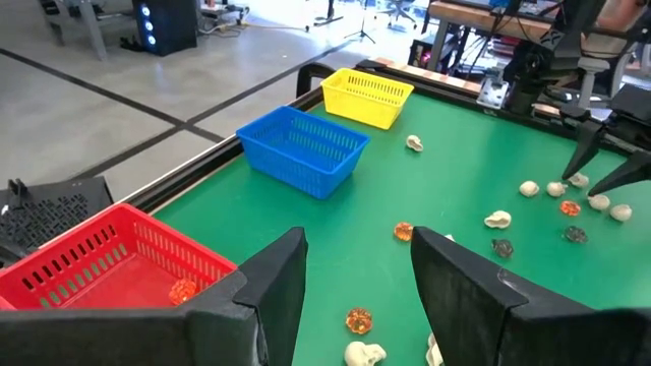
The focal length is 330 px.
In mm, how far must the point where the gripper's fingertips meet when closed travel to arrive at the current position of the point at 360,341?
214

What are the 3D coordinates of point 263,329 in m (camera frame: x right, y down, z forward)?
(-0.012, 0.027, 0.062)

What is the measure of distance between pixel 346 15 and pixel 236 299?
4.788m

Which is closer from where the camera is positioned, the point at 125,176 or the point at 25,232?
the point at 25,232

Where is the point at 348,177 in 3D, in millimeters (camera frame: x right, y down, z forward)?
(28, -12, 476)

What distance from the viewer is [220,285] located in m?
0.067

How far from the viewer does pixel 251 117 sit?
2130mm

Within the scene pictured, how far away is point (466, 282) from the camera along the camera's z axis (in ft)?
0.230

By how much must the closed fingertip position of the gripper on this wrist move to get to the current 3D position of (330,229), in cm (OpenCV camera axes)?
(-0.9, 3.3, 28.2)

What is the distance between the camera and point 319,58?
126.01 inches

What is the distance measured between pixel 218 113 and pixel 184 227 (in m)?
1.918

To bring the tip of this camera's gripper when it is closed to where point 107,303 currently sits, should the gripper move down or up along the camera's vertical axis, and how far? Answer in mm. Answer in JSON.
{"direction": "down", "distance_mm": 83}

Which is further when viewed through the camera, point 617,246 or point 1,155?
point 1,155

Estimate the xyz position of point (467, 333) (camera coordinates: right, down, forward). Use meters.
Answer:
(0.030, 0.032, 0.070)

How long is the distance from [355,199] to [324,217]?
0.056 m

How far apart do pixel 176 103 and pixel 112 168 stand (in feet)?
2.502

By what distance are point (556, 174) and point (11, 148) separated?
7.295ft

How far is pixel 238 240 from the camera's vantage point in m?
0.362

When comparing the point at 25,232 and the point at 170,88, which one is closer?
the point at 25,232

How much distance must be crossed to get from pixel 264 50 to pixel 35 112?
192.6cm

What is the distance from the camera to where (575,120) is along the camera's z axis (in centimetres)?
50.2

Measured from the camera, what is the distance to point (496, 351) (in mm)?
60

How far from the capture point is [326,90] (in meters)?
0.609

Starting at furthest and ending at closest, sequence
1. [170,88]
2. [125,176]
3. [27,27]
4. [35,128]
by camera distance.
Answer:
1. [27,27]
2. [170,88]
3. [35,128]
4. [125,176]

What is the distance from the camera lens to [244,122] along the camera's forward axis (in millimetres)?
2071

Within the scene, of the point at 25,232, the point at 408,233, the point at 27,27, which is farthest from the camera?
the point at 27,27

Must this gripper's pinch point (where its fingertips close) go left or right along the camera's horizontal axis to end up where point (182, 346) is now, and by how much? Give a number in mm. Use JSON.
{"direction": "left", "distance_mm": 26}
